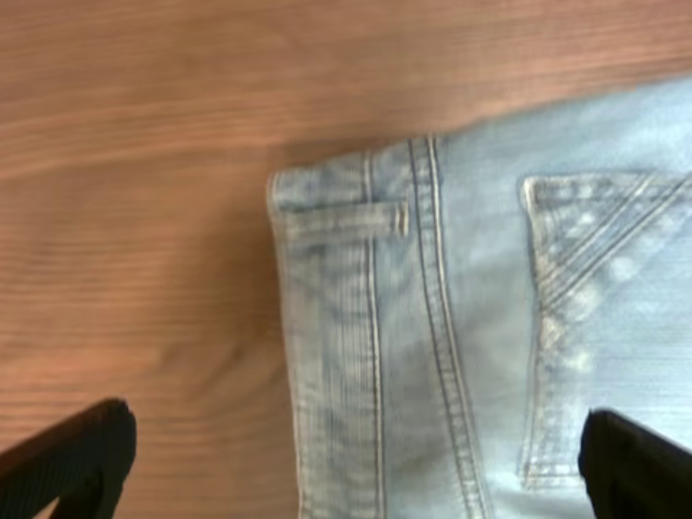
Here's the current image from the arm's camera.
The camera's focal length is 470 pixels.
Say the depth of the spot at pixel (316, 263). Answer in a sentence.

The spot at pixel (316, 263) lies at roughly 22.0cm from the camera.

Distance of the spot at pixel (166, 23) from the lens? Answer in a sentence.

Seen from the camera, the spot at pixel (166, 23) lies at a depth of 21.9cm.

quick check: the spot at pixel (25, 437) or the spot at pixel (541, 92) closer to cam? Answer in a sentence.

For the spot at pixel (25, 437) versus the spot at pixel (541, 92), closer to the camera is the spot at pixel (541, 92).

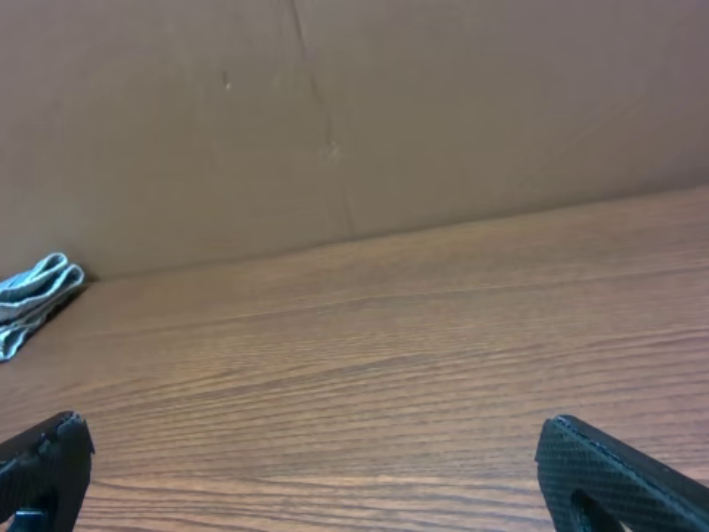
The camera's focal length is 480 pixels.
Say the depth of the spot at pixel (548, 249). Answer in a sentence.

The spot at pixel (548, 249) lies at roughly 51.7cm from the camera.

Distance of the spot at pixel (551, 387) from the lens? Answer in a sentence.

Seen from the camera, the spot at pixel (551, 387) lies at a depth of 34.6cm.

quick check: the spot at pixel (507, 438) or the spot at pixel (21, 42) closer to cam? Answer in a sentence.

For the spot at pixel (507, 438) versus the spot at pixel (21, 42), closer to the camera is the spot at pixel (507, 438).

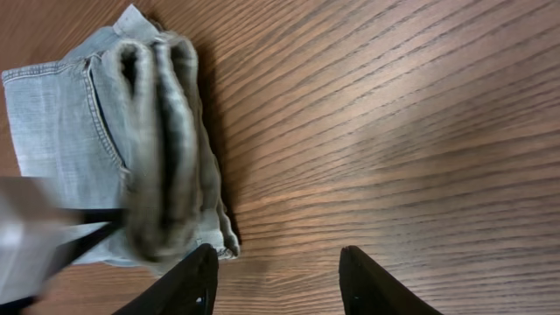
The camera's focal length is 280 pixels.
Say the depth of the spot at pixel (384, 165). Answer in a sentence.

The spot at pixel (384, 165) lies at roughly 19.5cm from the camera.

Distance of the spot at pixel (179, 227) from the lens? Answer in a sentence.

Seen from the camera, the spot at pixel (179, 227) lies at a depth of 23.6cm.

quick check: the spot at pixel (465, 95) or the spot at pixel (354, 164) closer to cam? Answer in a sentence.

For the spot at pixel (465, 95) versus the spot at pixel (354, 164), closer to the camera is the spot at pixel (465, 95).

